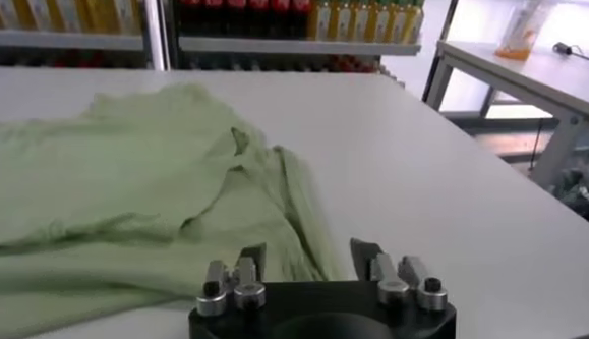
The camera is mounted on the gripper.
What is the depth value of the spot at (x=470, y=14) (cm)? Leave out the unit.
199.0
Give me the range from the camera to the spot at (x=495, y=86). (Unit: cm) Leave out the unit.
93.8
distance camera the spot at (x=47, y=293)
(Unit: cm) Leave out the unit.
22.7
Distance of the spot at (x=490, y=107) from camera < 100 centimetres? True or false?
false
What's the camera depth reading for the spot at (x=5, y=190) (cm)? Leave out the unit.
30.8
